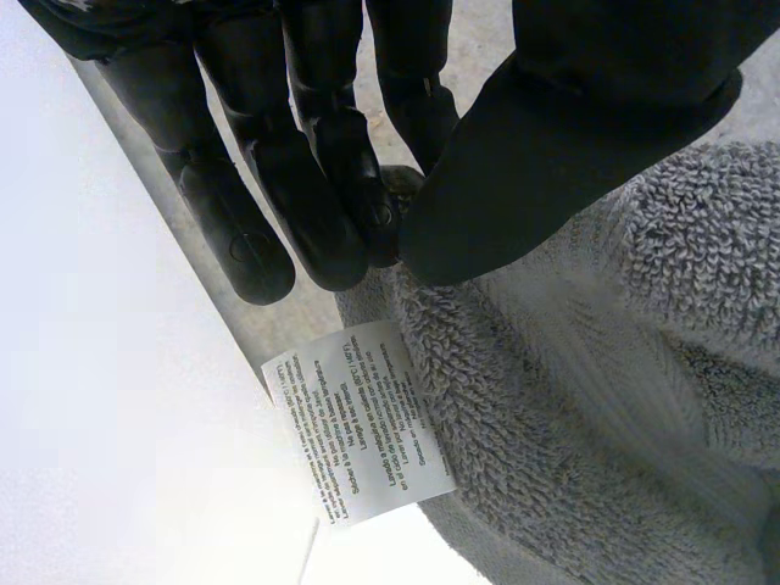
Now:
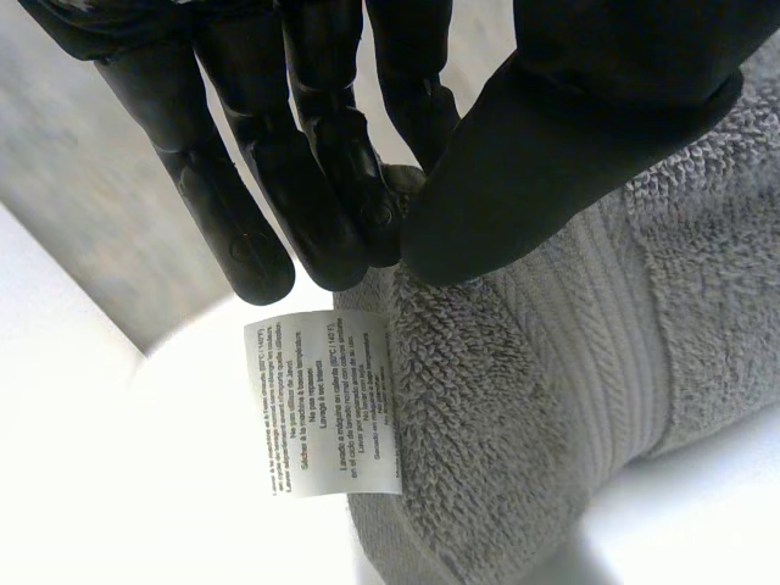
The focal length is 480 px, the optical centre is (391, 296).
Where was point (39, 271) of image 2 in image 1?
[252, 400]
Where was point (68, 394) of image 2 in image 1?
[265, 534]
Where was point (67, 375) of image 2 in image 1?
[265, 513]
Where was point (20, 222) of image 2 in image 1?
[242, 352]
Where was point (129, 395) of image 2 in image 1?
[315, 539]
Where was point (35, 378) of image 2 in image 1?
[241, 514]
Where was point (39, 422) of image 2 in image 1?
[240, 566]
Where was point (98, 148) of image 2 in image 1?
[315, 288]
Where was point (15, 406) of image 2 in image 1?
[223, 546]
